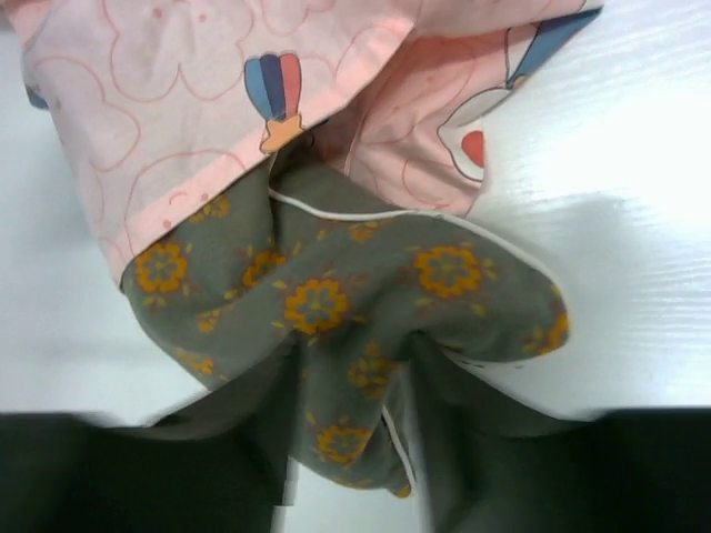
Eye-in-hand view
Right now, the pink cloth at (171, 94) is 0.136 m from the gripper tips.
